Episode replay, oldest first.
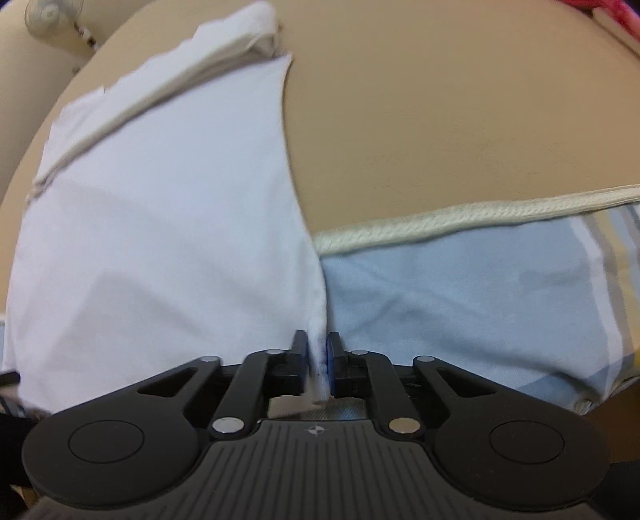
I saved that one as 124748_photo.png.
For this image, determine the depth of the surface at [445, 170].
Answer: roughly 6.4 in
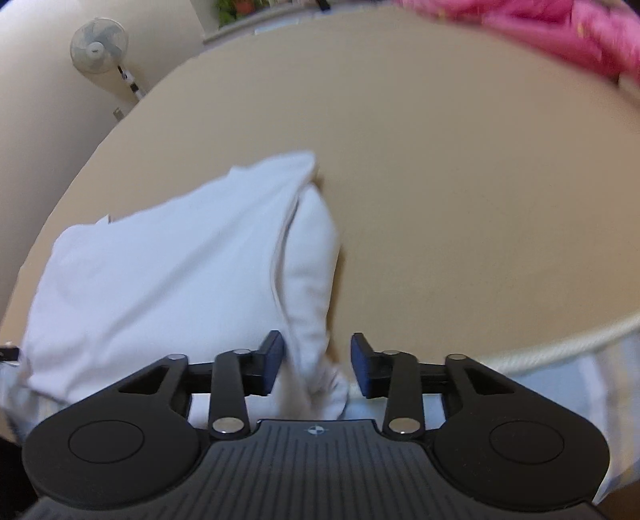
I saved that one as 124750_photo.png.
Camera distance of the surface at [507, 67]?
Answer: roughly 17.2 in
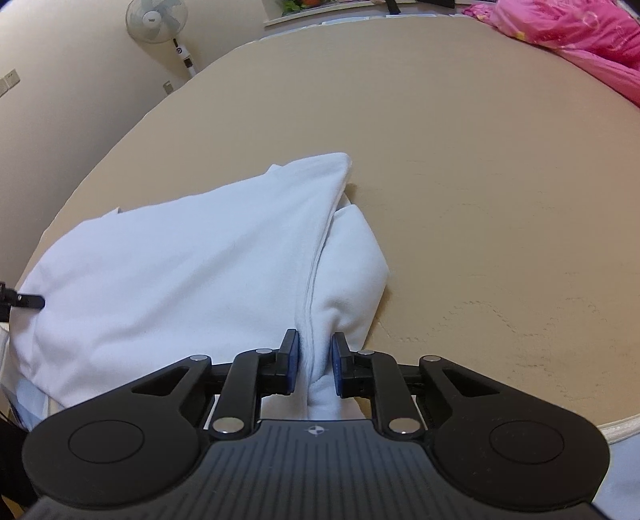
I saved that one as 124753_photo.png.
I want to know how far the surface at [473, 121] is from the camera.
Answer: roughly 13.1 in
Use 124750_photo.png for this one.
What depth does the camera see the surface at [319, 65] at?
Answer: roughly 23.3 in
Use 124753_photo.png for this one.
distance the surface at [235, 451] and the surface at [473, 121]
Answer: roughly 16.9 in
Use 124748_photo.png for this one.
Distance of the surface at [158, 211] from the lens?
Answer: roughly 7.7 in
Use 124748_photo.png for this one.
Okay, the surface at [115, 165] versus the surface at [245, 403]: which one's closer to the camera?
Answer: the surface at [245, 403]
